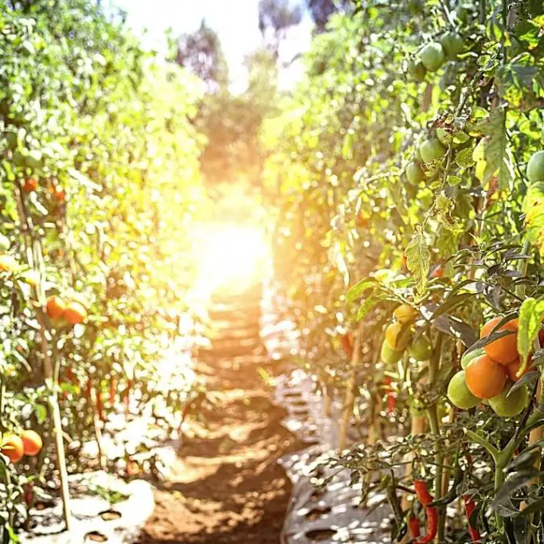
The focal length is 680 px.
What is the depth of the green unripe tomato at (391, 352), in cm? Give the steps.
Edges: (381, 346), (400, 358)
Real size ≈ 4.1 cm
Size in pixels = √((400 - 381)² + (358 - 346)²) = 22 px
Distance = focal length × real size / size in pixels = 680 × 4.1 / 22 = 126.7 cm
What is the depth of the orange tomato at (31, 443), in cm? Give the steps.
Edges: (30, 429), (30, 456)
Real size ≈ 7.5 cm
Size in pixels = 456 - 429 = 27 px
Distance = focal length × real size / size in pixels = 680 × 7.5 / 27 = 188.9 cm
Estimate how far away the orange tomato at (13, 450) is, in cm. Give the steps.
Edges: (12, 433), (12, 462)
Real size ≈ 7.8 cm
Size in pixels = 462 - 433 = 29 px
Distance = focal length × real size / size in pixels = 680 × 7.8 / 29 = 182.9 cm
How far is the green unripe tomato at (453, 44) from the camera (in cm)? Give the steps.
Edges: (451, 32), (451, 59)
Real size ≈ 5.3 cm
Size in pixels = 59 - 32 = 27 px
Distance = focal length × real size / size in pixels = 680 × 5.3 / 27 = 133.5 cm
